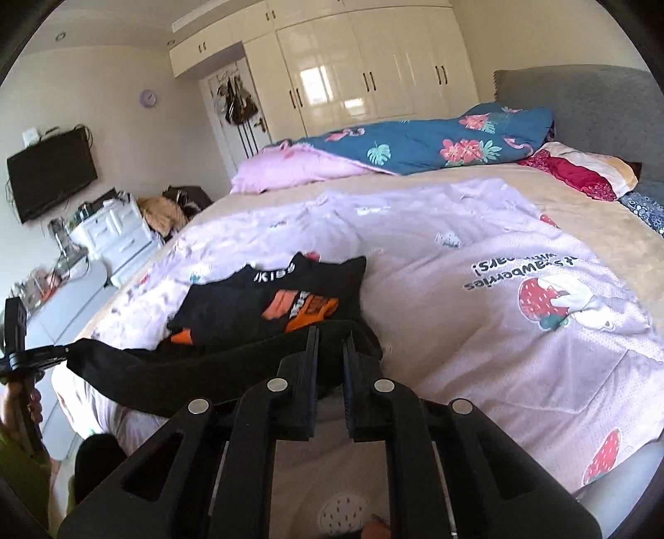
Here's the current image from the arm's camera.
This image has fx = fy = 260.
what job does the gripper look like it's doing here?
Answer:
It looks like it's handling or folding a piece of clothing on a bed.
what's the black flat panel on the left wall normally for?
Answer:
It's a TV, normally used for watching shows and videos.
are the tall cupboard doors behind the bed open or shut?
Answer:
The tall cupboard doors are shut.
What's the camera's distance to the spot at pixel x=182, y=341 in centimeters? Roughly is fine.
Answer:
The picture puts the spot at pixel x=182, y=341 at a depth of 39 centimetres.
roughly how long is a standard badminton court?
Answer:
About 13.4 metres
